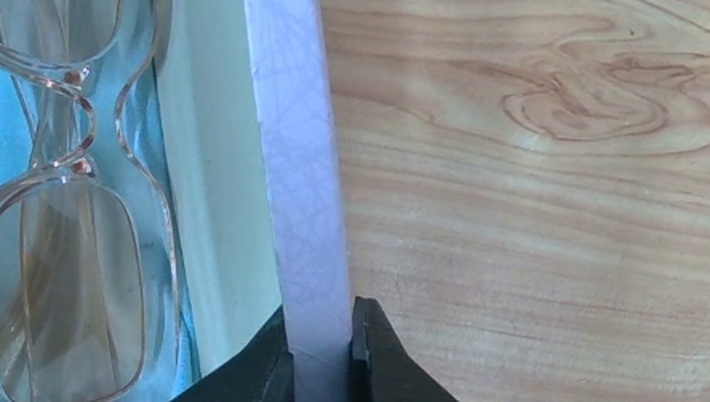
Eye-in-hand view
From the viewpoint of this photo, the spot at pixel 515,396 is 188 mm away.
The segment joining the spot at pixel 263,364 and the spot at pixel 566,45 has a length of 126 mm.
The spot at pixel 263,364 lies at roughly 102 mm from the camera.
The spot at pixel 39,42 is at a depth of 154 mm.
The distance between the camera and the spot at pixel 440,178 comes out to 183 mm.
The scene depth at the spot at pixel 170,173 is 162 mm.
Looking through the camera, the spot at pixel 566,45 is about 184 mm away.
